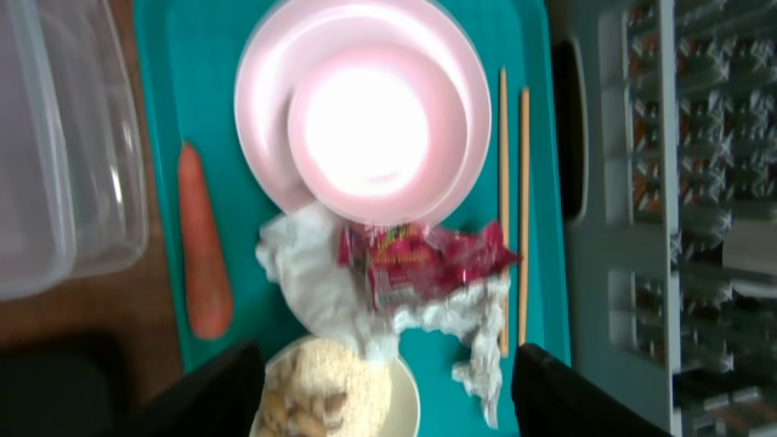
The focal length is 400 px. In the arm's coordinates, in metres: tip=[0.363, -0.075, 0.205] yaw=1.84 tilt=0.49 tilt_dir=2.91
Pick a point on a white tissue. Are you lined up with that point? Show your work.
White tissue: at (300, 237)
Going straight down, the gripper lands at: (323, 263)
Gap right in the picture ≈ -0.015 m
Gap up in the picture ≈ 0.017 m
Picture right, in the arm's axes = (cos(yaw), sin(yaw)) = (cos(1.84), sin(1.84)) = (-0.266, 0.964)
Picture up, in the arm's axes = (-sin(yaw), cos(yaw)) = (-0.964, -0.266)
Move = gap right × picture right + gap up × picture up = -0.015 × (-0.266, 0.964) + 0.017 × (-0.964, -0.266) = (-0.012, -0.019) m
Goal = tip + move = (0.363, -0.075) + (-0.012, -0.019) = (0.351, -0.094) m
Length of the move = √((-0.012)² + (-0.019)²) = 0.022 m
Lined up (within 0.02 m)? 0.022 ≥ 0.02, so no
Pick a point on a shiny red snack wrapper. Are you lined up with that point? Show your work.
Shiny red snack wrapper: at (417, 260)
Going straight down, the gripper lands at: (323, 263)
Gap right in the picture ≈ 0.067 m
Gap up in the picture ≈ 0.000 m
Picture right, in the arm's axes = (cos(yaw), sin(yaw)) = (cos(1.84), sin(1.84)) = (-0.266, 0.964)
Picture up, in the arm's axes = (-sin(yaw), cos(yaw)) = (-0.964, -0.266)
Move = gap right × picture right + gap up × picture up = 0.067 × (-0.266, 0.964) + 0.000 × (-0.964, -0.266) = (-0.018, 0.065) m
Goal = tip + move = (0.363, -0.075) + (-0.018, 0.065) = (0.345, -0.010) m
Length of the move = √((-0.018)² + 0.065²) = 0.067 m
Lined up (within 0.02 m)? 0.067 ≥ 0.02, so no
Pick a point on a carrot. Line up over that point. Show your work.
Carrot: at (209, 295)
Going straight down, the gripper lands at: (323, 263)
Gap right in the picture ≈ -0.072 m
Gap up in the picture ≈ -0.021 m
Picture right, in the arm's axes = (cos(yaw), sin(yaw)) = (cos(1.84), sin(1.84)) = (-0.266, 0.964)
Picture up, in the arm's axes = (-sin(yaw), cos(yaw)) = (-0.964, -0.266)
Move = gap right × picture right + gap up × picture up = -0.072 × (-0.266, 0.964) + (-0.021) × (-0.964, -0.266) = (0.039, -0.064) m
Goal = tip + move = (0.363, -0.075) + (0.039, -0.064) = (0.402, -0.139) m
Length of the move = √(0.039² + (-0.064)²) = 0.075 m
Lined up already (within 0.02 m)? 0.075 ≥ 0.02, so no
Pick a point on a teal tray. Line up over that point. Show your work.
Teal tray: at (192, 32)
Going straight down, the gripper lands at: (323, 263)
Gap right in the picture ≈ -0.087 m
Gap up in the picture ≈ 0.157 m
Picture right, in the arm's axes = (cos(yaw), sin(yaw)) = (cos(1.84), sin(1.84)) = (-0.266, 0.964)
Picture up, in the arm's axes = (-sin(yaw), cos(yaw)) = (-0.964, -0.266)
Move = gap right × picture right + gap up × picture up = -0.087 × (-0.266, 0.964) + 0.157 × (-0.964, -0.266) = (-0.128, -0.126) m
Goal = tip + move = (0.363, -0.075) + (-0.128, -0.126) = (0.235, -0.201) m
Length of the move = √((-0.128)² + (-0.126)²) = 0.180 m
Lined up already (within 0.02 m)? 0.180 ≥ 0.02, so no
